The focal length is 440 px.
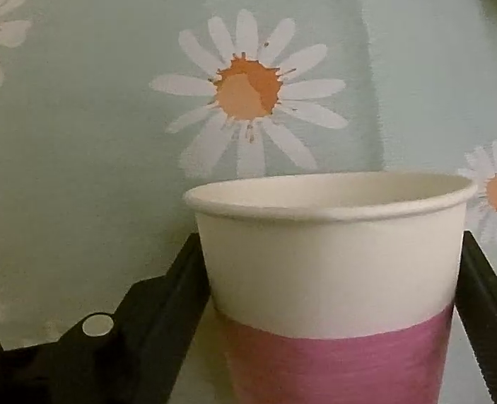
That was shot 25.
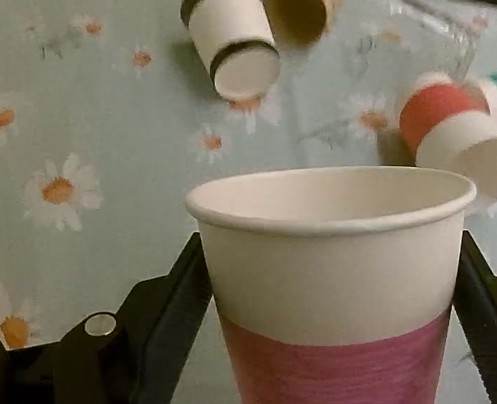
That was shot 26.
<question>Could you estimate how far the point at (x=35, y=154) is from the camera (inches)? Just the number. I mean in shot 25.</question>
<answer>6.2</answer>
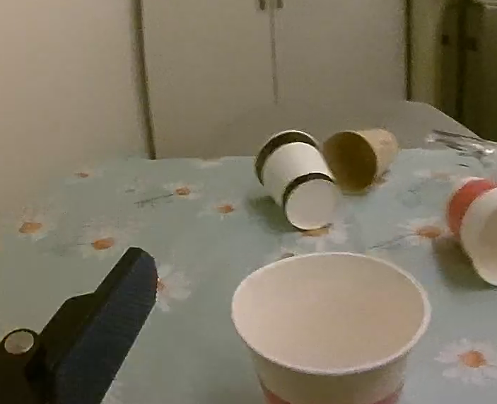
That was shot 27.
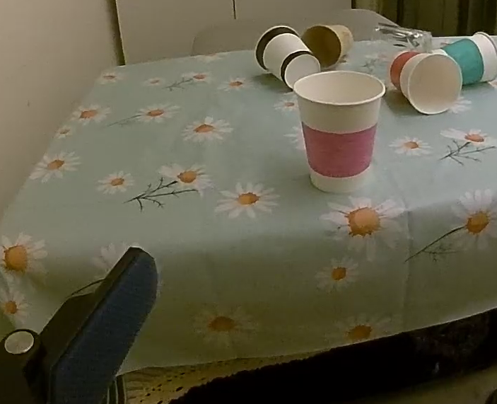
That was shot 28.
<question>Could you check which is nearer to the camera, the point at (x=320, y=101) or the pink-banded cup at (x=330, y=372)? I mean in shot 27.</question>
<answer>pink-banded cup at (x=330, y=372)</answer>
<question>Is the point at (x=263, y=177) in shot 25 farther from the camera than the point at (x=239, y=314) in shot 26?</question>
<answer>yes</answer>
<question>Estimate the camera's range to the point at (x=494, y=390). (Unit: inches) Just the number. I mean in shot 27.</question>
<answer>7.9</answer>
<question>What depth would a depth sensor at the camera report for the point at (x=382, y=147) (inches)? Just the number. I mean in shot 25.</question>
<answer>5.9</answer>
